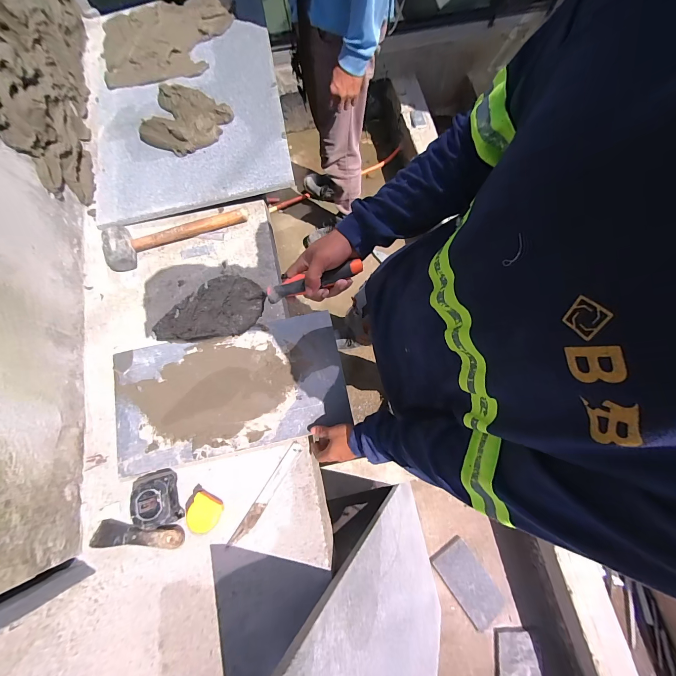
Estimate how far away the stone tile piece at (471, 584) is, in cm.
112.3
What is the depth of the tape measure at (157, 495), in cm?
60.3
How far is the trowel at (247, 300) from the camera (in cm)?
46.6
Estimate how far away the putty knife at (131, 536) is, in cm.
60.1
